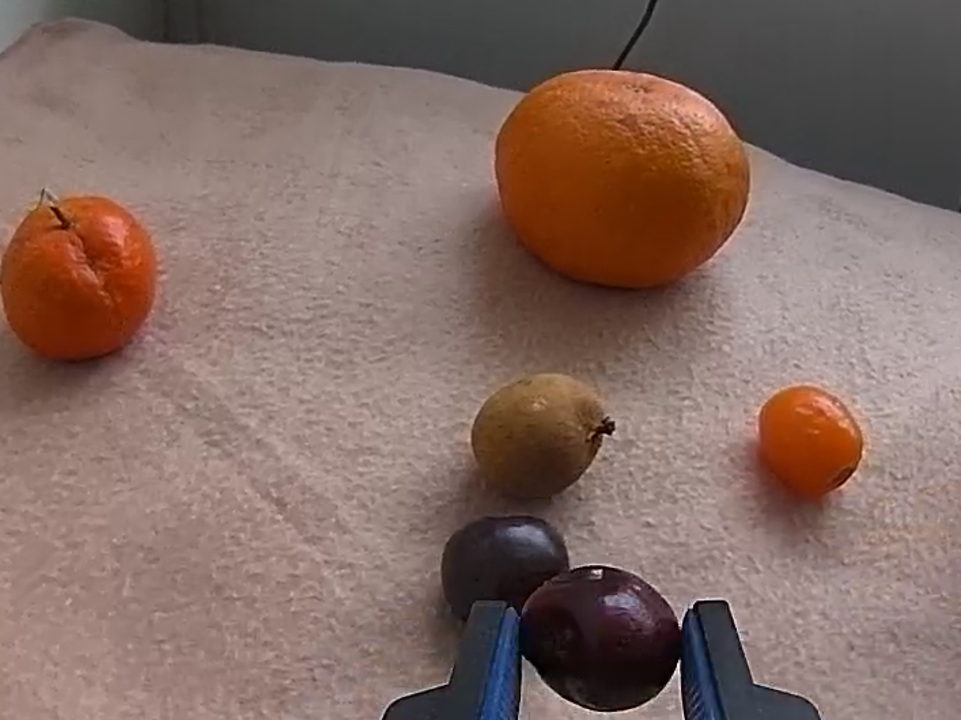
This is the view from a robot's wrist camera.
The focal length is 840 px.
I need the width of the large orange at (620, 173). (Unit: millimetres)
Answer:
70 millimetres
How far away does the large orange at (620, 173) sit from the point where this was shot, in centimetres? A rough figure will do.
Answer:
21 centimetres
